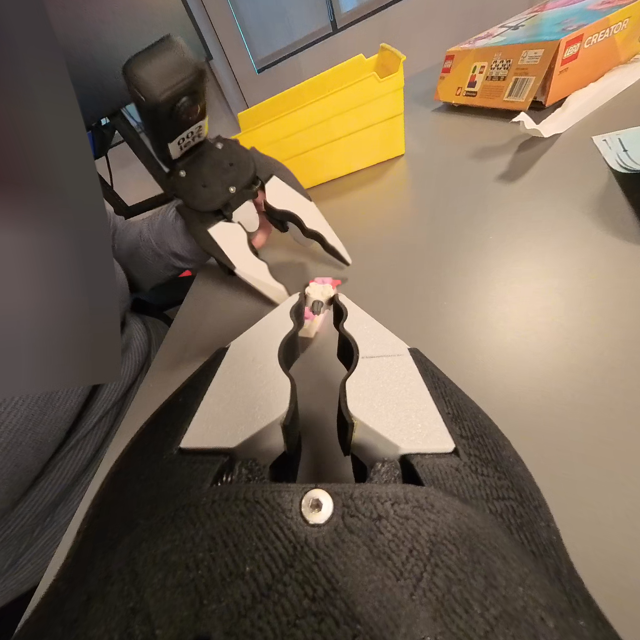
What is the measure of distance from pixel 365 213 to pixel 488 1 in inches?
120.45

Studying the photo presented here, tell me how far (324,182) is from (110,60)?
1.48 meters

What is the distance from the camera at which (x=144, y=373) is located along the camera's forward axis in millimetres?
314

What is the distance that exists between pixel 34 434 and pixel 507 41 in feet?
2.05

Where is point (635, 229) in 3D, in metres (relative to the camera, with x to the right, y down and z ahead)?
(0.211, -0.060, 0.180)

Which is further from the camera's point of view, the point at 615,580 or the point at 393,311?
the point at 393,311

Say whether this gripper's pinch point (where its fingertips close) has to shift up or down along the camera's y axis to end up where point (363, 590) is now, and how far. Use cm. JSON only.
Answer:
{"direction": "down", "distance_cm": 5.4}

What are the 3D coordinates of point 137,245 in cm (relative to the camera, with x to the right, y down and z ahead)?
(-22.9, -9.3, 33.7)

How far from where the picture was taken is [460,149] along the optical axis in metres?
0.34

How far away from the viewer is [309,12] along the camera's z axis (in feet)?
6.84

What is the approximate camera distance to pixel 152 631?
0.122 ft

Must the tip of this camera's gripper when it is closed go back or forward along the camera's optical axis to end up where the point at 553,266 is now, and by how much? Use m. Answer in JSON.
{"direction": "forward", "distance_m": 0.031}

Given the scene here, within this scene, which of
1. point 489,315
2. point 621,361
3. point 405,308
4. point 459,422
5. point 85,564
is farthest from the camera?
point 405,308

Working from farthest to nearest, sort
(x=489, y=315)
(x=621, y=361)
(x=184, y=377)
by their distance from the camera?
(x=184, y=377)
(x=489, y=315)
(x=621, y=361)

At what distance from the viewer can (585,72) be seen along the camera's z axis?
30.4cm

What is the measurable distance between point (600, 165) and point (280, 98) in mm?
479

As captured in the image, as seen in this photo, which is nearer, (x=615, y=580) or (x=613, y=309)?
(x=615, y=580)

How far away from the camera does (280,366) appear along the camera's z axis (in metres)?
0.09

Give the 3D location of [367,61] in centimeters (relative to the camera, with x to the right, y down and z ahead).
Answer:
(7.9, -43.1, 44.8)

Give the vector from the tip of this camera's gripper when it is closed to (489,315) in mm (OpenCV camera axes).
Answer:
(112, 11, 23)

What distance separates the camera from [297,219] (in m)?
0.24

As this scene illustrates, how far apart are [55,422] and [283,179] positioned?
10.57 inches

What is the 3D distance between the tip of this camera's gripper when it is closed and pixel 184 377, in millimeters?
164

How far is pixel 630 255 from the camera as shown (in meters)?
0.17

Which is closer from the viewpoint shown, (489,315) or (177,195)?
(489,315)

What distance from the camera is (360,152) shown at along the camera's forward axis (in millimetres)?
376

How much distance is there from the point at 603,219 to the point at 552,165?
9.5 cm
